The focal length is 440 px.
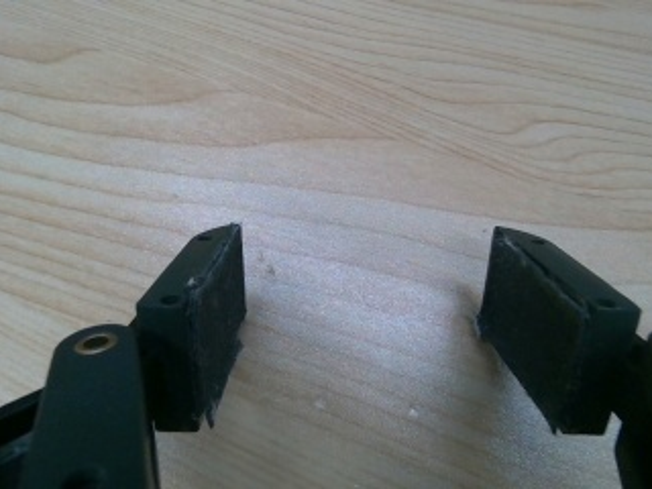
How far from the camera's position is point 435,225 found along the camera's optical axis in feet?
0.39

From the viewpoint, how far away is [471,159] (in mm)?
131

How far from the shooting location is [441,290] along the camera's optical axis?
0.11 meters

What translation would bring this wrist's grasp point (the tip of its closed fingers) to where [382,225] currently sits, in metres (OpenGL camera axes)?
(0.005, 0.012, -0.008)

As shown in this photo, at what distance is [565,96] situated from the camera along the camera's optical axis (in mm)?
144

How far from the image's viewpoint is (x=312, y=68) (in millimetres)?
150

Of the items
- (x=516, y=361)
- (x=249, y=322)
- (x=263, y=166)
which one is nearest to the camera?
(x=516, y=361)

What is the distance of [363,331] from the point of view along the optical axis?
106mm

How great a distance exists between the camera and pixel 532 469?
9.2cm

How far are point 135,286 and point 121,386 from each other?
61 mm

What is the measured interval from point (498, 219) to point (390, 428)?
63 millimetres

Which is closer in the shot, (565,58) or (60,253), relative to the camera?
(60,253)

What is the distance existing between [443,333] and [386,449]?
1.16 inches

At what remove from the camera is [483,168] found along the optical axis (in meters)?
0.13

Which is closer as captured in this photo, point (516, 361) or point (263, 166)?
point (516, 361)

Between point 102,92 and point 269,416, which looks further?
point 102,92

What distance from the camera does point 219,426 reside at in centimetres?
9.6

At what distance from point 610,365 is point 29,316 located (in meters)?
0.12

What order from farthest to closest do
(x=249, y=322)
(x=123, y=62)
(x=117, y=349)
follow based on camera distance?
(x=123, y=62) > (x=249, y=322) > (x=117, y=349)

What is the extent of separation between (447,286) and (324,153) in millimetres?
53

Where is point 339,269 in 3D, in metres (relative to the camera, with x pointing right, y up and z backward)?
(0.003, -0.006, -0.114)

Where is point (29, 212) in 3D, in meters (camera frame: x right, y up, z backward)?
(-0.081, 0.009, -0.122)

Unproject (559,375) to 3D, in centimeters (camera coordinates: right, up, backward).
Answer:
(3.7, -2.1, -7.0)

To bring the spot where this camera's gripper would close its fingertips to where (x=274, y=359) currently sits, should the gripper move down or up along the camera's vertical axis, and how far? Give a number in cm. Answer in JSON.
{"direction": "down", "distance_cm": 2.0}

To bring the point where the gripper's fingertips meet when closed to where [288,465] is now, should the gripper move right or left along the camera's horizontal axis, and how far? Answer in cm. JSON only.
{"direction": "left", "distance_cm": 1.8}

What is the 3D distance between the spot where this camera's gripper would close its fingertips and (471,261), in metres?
0.03

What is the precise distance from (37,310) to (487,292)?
10.5 cm
